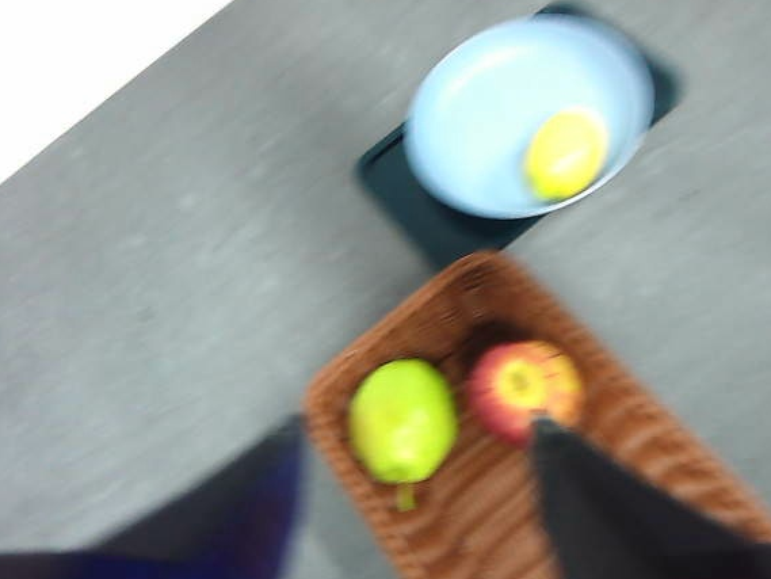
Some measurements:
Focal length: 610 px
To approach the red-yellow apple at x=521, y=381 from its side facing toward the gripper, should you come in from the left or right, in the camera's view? Left.
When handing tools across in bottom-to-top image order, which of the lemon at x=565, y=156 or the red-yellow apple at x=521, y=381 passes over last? The lemon.
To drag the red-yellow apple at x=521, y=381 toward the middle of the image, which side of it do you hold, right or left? Left.
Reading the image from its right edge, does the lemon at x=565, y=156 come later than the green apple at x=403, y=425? No.
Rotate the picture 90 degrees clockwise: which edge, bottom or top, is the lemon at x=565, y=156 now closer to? Bottom.
